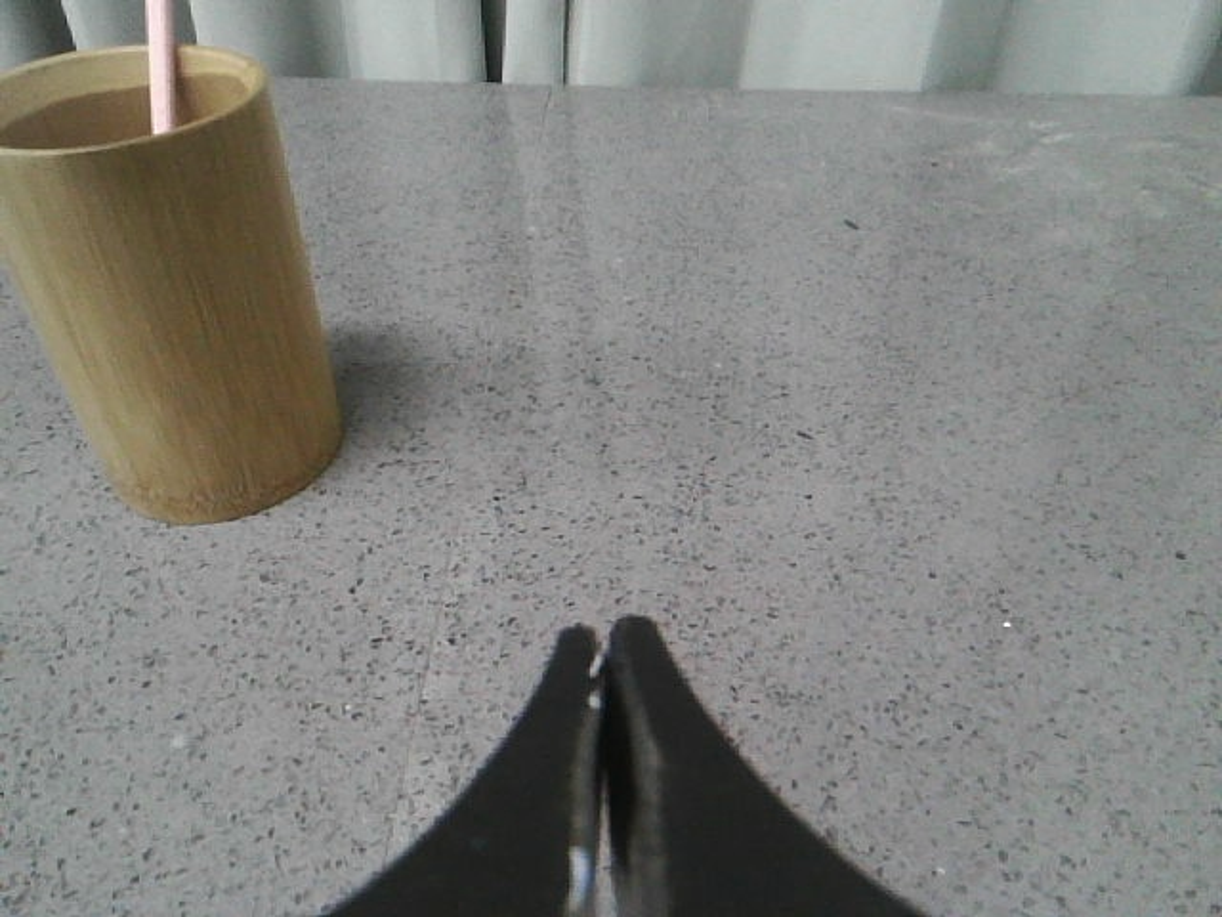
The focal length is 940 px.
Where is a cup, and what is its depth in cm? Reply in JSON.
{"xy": [155, 249], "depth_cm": 24.9}
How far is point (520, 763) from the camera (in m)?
0.080
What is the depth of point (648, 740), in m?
0.085
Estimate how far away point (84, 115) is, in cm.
28.7
